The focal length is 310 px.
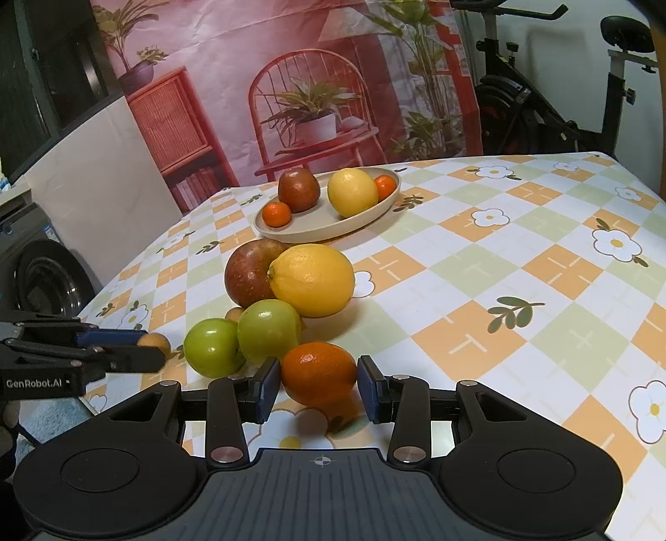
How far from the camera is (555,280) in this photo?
0.609 ft

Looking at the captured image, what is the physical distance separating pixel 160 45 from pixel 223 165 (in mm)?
477

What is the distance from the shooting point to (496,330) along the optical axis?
177 mm

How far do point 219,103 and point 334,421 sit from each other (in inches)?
37.73

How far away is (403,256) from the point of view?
276 mm

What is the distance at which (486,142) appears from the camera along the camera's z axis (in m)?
1.158

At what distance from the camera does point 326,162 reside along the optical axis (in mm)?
1010

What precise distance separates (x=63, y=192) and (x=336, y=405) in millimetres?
1458

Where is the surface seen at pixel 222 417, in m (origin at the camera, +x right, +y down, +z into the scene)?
(-0.025, 0.033, 0.074)

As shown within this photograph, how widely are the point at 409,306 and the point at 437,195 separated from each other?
0.658 ft

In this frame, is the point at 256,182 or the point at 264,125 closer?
the point at 264,125

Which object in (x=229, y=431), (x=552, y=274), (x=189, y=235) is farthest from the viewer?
(x=189, y=235)

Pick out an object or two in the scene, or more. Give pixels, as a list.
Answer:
- washing machine (46, 283)

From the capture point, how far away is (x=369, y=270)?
10.89 inches

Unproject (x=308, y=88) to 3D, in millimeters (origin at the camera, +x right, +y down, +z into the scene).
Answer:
(-36, -655, 854)

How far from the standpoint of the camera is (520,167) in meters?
0.356

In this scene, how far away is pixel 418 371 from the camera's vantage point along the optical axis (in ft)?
0.582

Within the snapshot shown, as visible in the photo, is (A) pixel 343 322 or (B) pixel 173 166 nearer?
(A) pixel 343 322
